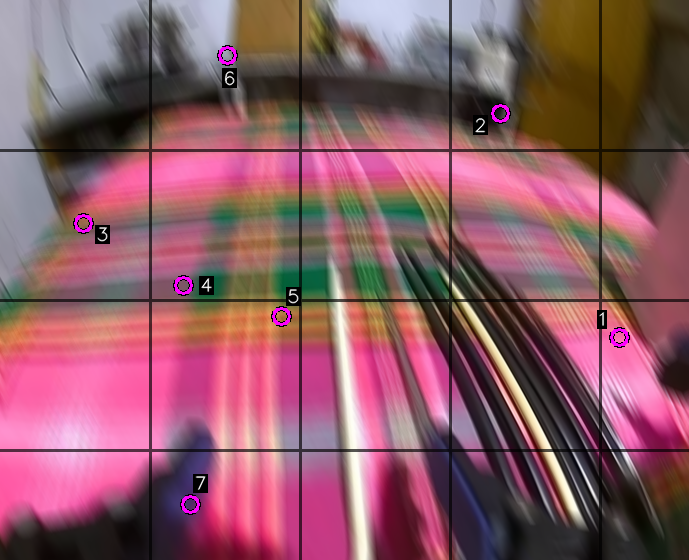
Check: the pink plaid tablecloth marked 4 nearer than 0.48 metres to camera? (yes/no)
yes

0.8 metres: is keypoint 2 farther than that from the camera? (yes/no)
yes

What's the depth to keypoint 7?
0.076 metres

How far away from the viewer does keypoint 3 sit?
0.241 metres

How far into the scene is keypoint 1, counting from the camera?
0.200 metres

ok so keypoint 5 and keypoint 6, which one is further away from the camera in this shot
keypoint 6

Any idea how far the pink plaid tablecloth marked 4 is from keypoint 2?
1.480 metres

